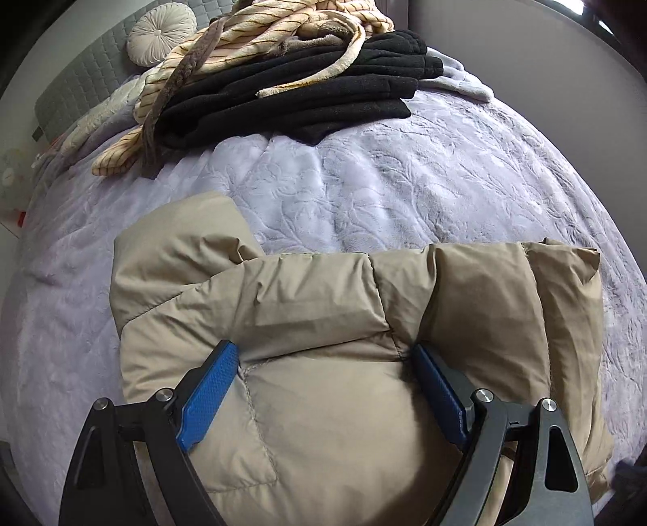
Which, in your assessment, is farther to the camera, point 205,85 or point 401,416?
point 205,85

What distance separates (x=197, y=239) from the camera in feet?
0.41

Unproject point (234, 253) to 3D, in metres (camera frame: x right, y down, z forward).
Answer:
(-0.051, -0.012, 0.132)

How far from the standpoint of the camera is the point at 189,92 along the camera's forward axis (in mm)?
232

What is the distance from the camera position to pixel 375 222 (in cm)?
21.1

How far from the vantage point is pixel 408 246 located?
198 mm

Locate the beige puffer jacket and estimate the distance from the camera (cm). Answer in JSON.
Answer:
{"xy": [323, 323], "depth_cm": 10.9}

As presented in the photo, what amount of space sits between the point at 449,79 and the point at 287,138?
0.31 meters

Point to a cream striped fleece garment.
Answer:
(251, 45)

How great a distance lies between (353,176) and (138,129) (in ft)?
1.54

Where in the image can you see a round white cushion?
[159,32]

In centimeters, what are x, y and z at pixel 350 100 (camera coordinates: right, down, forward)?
(3.2, -22.0, 25.7)

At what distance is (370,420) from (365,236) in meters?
0.15

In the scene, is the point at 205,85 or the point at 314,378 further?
the point at 205,85

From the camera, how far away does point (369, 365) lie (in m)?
0.11

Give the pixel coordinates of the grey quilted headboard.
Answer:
(85, 77)

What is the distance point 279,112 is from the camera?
254 millimetres

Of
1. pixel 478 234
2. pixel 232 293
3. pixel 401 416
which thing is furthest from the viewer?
pixel 478 234

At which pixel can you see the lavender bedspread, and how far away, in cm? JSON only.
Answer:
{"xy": [383, 182], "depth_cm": 23.1}

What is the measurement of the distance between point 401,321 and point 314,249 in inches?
4.56

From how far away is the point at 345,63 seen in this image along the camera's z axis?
0.24 meters

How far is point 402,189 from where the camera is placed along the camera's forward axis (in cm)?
22.4
